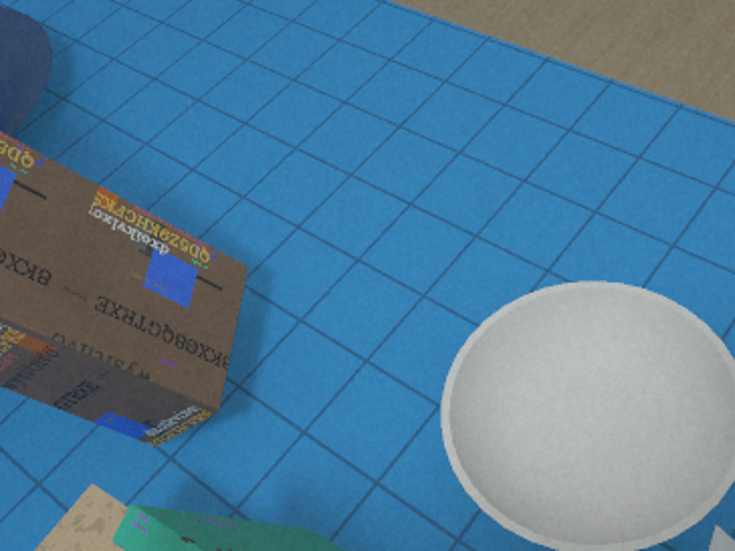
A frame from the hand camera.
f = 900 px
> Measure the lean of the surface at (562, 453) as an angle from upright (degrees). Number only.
90
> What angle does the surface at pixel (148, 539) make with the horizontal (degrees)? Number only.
20
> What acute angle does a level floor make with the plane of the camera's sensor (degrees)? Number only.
40
